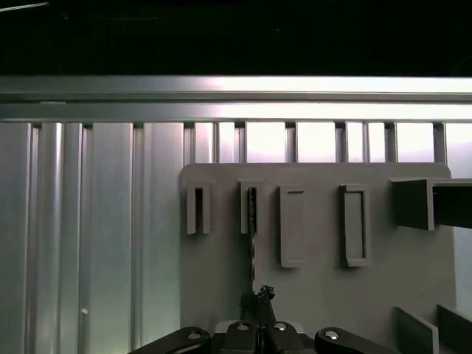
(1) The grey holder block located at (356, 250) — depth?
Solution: 20.9 centimetres
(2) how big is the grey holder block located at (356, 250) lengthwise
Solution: 5.8 centimetres
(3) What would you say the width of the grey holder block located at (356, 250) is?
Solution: 2.0 centimetres
